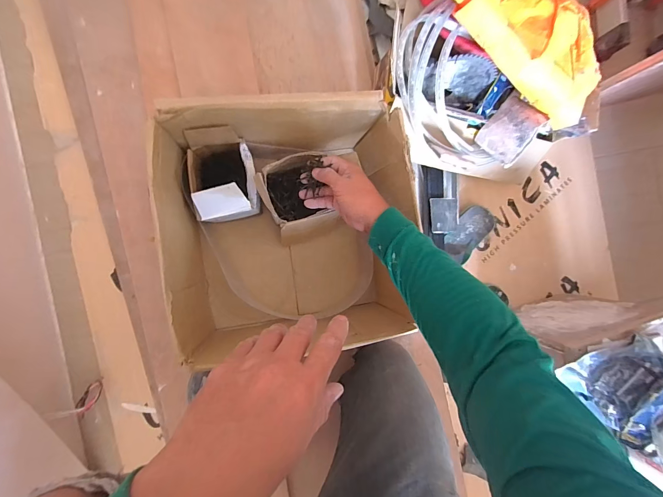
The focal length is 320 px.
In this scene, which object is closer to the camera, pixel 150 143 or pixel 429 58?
pixel 150 143

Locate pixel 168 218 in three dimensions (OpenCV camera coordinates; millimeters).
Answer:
(-239, -44, 474)

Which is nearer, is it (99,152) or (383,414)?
(383,414)

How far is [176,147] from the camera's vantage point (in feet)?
1.732

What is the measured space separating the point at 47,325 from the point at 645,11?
5.564 ft

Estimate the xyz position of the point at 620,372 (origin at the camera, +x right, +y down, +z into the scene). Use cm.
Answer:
(47.6, 20.4, 53.0)

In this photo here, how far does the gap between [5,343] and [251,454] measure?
0.649 metres

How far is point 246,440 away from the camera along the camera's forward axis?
0.197 m

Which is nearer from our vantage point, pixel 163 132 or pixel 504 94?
pixel 163 132

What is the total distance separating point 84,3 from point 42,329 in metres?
0.662

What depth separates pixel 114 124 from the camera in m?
0.667

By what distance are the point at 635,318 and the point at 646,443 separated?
20.4 cm

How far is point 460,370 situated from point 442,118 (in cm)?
42.7

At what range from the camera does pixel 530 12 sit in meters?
0.514

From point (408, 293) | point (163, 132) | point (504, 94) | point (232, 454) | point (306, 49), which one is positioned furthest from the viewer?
point (306, 49)

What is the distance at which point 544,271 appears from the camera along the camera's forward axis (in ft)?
2.732

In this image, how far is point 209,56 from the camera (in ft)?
2.137

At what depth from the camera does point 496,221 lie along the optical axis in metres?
0.815

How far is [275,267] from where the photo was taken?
2.166ft

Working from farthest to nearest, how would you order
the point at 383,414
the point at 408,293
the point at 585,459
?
1. the point at 383,414
2. the point at 408,293
3. the point at 585,459

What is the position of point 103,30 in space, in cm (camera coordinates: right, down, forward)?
(-46.6, -44.7, 65.9)

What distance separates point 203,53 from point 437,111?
1.559ft

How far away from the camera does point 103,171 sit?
2.180 feet
